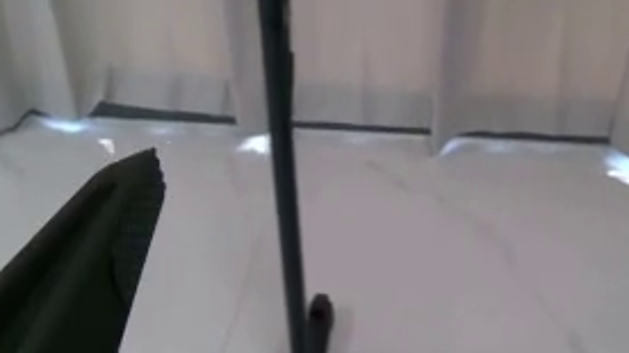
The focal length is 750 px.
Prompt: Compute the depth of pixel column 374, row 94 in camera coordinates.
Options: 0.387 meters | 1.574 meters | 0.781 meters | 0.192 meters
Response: 1.574 meters

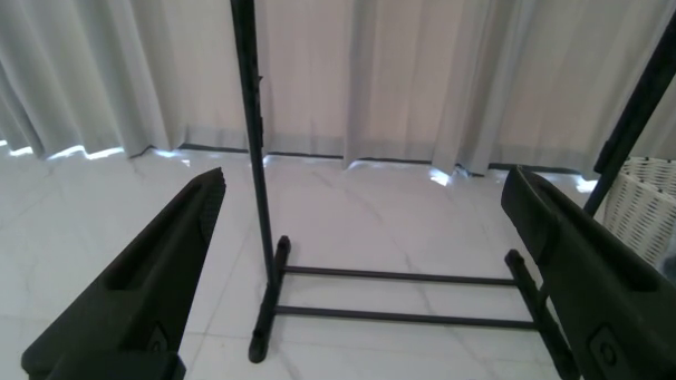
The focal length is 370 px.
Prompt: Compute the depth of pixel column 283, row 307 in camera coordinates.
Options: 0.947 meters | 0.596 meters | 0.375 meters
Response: 0.947 meters

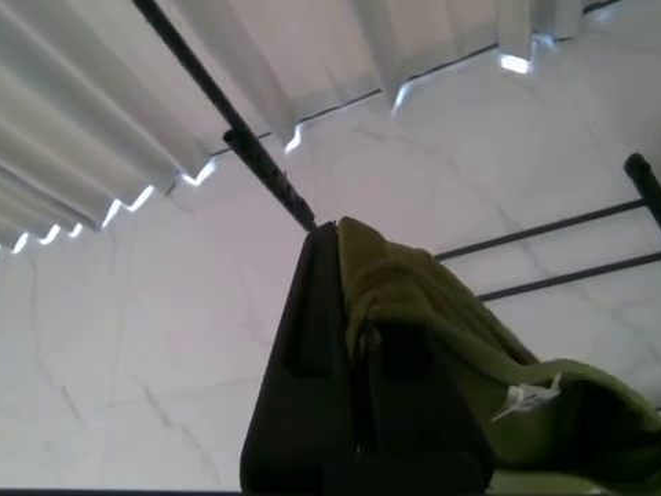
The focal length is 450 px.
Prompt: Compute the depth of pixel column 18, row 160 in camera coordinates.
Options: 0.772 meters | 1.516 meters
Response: 1.516 meters

